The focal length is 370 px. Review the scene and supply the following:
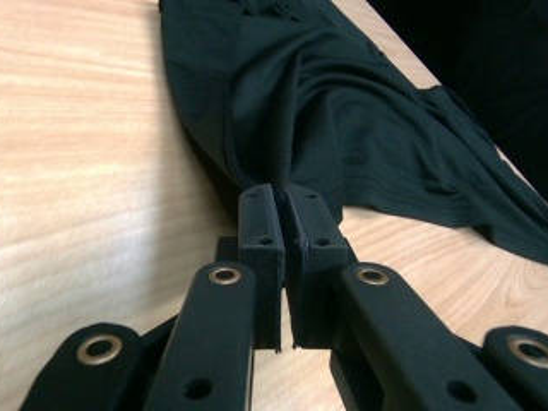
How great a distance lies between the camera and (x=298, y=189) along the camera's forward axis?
0.12 m

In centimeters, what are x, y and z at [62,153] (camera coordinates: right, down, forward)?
(-9.0, -2.2, 15.0)

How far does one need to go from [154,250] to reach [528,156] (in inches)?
48.09

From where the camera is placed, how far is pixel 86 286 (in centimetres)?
12.7

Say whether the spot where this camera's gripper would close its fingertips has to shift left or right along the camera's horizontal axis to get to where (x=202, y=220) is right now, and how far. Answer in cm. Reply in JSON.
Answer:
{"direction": "left", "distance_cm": 3.3}

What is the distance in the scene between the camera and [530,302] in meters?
0.30

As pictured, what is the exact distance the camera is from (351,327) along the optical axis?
68mm

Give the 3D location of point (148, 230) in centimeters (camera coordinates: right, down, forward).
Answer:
(-5.3, 1.0, 15.3)

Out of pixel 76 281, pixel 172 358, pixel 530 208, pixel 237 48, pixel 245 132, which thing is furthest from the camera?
pixel 530 208

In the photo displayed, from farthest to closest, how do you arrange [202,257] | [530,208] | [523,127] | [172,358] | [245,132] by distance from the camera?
[523,127] > [530,208] > [245,132] > [202,257] > [172,358]

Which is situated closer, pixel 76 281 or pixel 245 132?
pixel 76 281

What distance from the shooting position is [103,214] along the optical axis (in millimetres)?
145

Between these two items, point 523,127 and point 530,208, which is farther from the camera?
point 523,127

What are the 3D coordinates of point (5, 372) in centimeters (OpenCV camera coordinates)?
(-7.8, 4.9, 10.2)

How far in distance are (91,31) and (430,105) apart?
33.3cm

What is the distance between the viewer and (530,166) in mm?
1097

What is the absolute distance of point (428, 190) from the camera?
11.93 inches

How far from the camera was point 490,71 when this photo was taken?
1128 millimetres

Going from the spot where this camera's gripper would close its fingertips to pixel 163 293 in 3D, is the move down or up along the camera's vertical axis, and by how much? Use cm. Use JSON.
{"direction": "down", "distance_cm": 2.7}

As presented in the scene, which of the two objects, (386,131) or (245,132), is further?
(386,131)

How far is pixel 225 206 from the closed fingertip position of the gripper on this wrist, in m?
0.07

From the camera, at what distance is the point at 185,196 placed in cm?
17.3

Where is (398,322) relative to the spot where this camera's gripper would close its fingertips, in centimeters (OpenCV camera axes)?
(2.0, 1.1, -5.2)

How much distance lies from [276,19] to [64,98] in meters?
0.20

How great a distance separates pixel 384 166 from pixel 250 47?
0.13 m

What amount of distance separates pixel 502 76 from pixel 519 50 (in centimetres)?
7.2

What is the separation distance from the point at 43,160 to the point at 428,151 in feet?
0.95
